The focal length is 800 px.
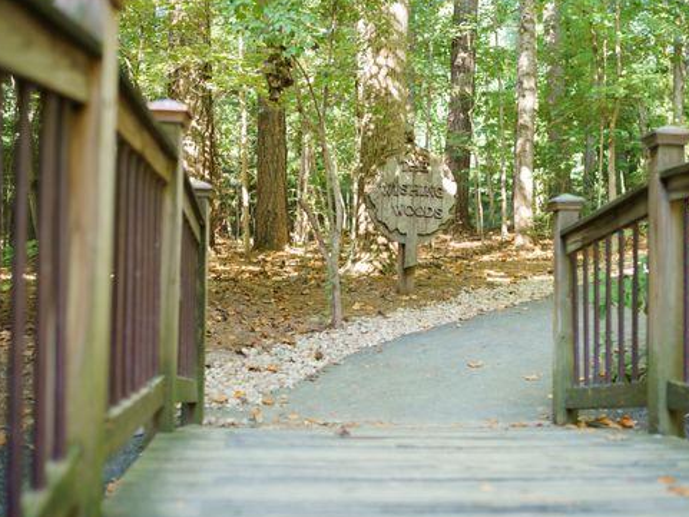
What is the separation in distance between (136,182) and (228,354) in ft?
17.1

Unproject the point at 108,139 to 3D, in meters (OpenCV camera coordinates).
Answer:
(-0.58, -0.29, 1.97)

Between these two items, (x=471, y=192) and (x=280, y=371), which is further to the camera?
(x=471, y=192)

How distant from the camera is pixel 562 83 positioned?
2012cm

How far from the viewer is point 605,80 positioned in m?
14.9

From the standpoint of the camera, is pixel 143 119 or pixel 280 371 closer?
pixel 143 119

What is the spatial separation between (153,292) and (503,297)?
28.0 feet

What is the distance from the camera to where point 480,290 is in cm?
1164

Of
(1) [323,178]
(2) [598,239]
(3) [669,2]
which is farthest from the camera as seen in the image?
(1) [323,178]

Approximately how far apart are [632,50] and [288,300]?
1013 cm

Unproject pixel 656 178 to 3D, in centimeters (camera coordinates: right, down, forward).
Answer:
(135, -35, 339)

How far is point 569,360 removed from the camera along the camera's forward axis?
4.84m

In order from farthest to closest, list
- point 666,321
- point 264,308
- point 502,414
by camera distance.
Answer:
point 264,308 > point 502,414 > point 666,321

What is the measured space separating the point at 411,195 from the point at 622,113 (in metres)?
11.1

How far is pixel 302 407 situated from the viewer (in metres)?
5.91

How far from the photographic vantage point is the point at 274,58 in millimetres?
9558

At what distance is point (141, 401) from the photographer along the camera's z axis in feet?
8.80

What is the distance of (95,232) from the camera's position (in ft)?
6.15

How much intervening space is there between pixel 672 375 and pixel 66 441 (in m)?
2.51

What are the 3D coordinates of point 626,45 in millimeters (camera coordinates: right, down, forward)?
(5813, -4398, 16188)

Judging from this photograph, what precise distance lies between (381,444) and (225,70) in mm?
7602

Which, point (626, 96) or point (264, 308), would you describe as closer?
point (264, 308)

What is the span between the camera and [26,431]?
5358 millimetres
